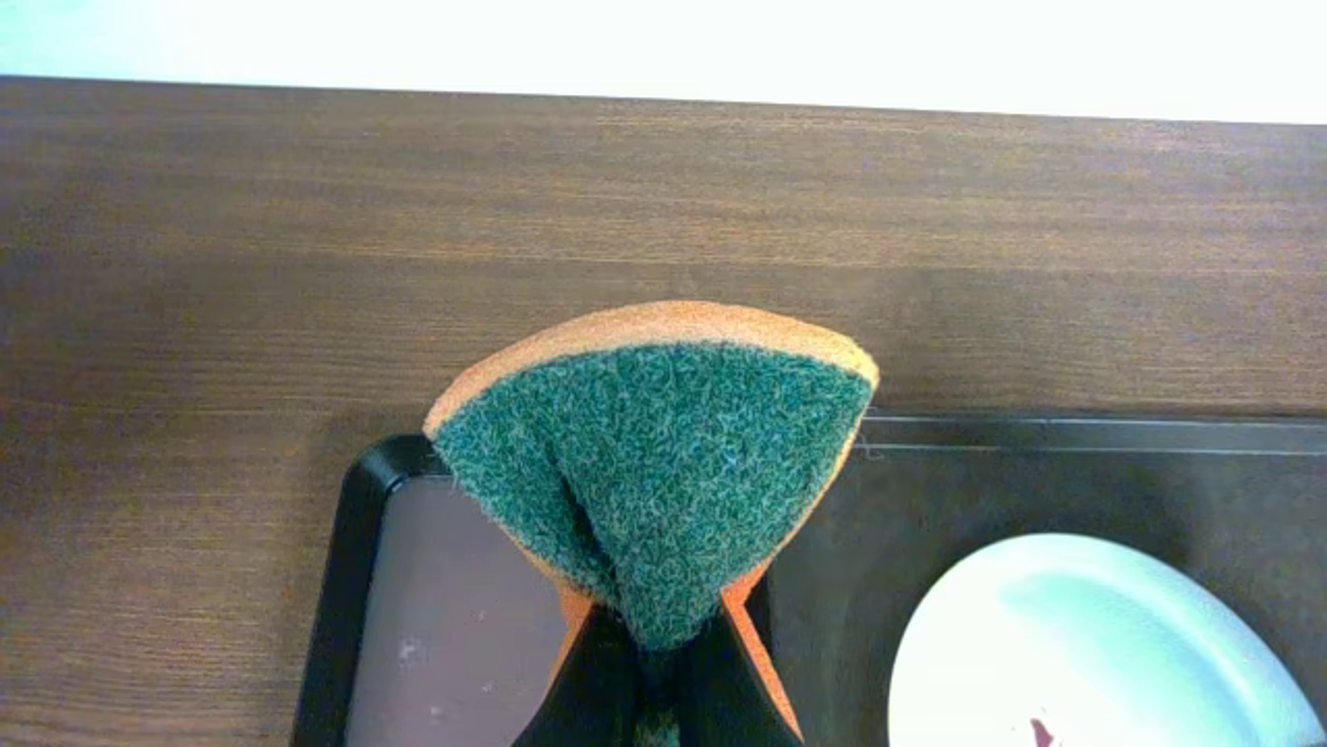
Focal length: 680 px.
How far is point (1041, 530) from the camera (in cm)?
34.3
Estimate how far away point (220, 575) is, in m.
0.318
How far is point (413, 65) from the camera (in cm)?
46.2
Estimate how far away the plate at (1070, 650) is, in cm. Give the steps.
Actual size ≈ 16.7 cm
Opposite edges: (902, 641), (1259, 641)
Size in the image = 1259 − 902 = 357 px
Depth = focal length × actual size / size in the image = 680 × 16.7 / 357 = 31.8 cm
